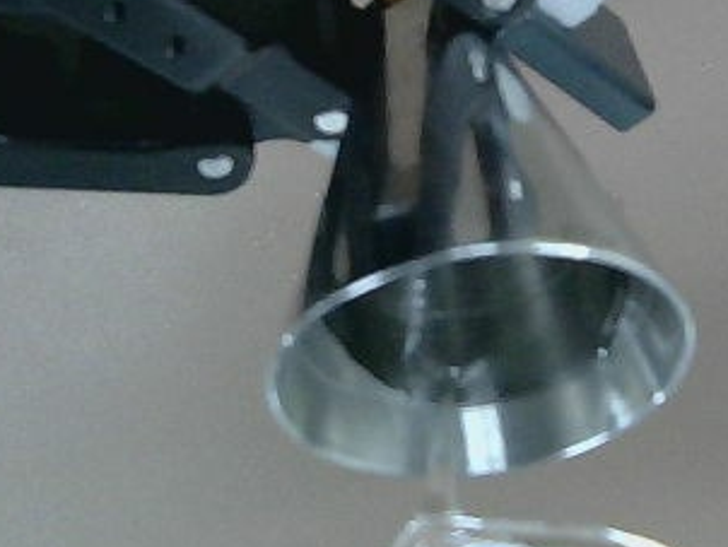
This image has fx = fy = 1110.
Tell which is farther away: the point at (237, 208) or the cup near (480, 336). point at (237, 208)
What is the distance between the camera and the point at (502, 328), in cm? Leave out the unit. 14
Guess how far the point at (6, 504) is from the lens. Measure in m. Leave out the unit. 0.49
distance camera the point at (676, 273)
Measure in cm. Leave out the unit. 38
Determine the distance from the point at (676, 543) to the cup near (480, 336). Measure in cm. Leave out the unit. 35
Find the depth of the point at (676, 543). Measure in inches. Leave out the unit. 18
